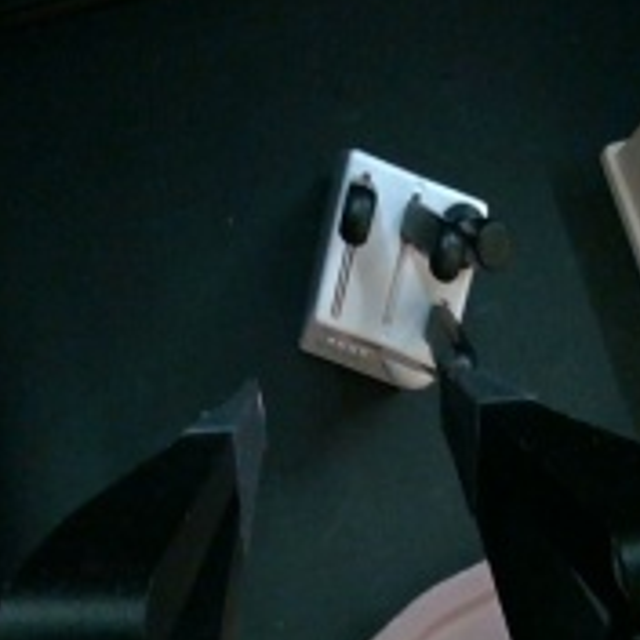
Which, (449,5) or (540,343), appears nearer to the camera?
(540,343)

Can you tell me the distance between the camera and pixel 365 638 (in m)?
0.343

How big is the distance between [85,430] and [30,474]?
3.5 cm

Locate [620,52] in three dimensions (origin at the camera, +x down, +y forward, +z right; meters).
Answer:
(-0.178, 0.492, 0.267)

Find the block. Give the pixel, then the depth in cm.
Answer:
(394, 285), 27.9 cm

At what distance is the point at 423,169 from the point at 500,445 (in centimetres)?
34.4

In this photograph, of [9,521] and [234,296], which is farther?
[234,296]

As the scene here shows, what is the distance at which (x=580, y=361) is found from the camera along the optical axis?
41.1 centimetres

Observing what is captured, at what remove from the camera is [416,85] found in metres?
0.450

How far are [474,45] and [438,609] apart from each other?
1.098ft

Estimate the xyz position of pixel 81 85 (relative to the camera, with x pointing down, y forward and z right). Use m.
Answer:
(-0.127, 0.407, -0.171)

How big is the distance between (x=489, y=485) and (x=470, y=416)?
0.012 metres

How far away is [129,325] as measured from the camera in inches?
14.58

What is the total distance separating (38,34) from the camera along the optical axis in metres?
0.413

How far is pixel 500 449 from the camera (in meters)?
0.108

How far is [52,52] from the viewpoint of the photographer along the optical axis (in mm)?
410

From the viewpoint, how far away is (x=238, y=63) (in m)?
0.431
